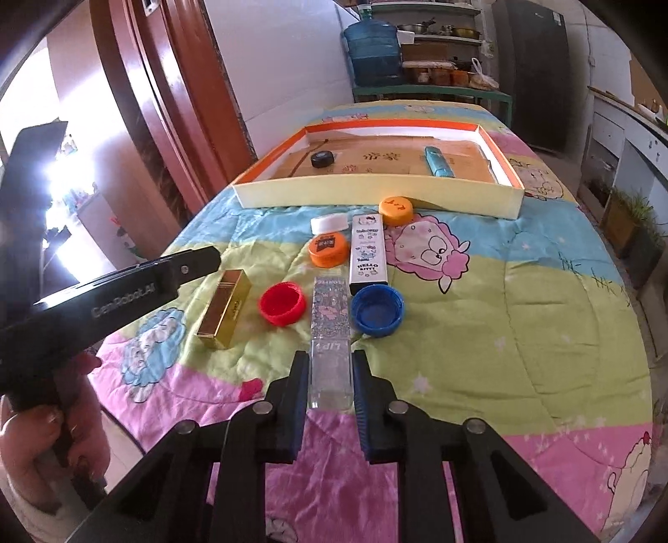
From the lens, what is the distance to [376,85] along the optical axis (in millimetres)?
965

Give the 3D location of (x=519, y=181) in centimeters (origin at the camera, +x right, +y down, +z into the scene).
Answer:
(17.2, -10.2, 17.2)

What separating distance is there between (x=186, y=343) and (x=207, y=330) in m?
0.04

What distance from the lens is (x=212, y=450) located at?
62 mm

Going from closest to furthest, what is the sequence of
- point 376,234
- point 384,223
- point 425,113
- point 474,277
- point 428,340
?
point 428,340, point 474,277, point 376,234, point 384,223, point 425,113

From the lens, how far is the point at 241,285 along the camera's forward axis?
0.18m

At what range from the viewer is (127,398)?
5.67 inches

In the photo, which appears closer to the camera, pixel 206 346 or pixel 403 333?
pixel 403 333

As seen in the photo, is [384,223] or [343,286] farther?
[384,223]

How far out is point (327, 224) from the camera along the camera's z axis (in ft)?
0.65

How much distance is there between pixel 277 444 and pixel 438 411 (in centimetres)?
8.4

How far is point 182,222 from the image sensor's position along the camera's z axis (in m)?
0.51

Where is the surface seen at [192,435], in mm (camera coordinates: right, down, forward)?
(-44, 45, 62)

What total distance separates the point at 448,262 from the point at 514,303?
2.24 inches

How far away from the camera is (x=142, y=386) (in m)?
0.15

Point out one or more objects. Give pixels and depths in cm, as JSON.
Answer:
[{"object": "quilt", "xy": [480, 334], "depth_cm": 13.1}]

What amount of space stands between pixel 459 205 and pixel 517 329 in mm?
123

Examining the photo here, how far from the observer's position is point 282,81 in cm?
44.7
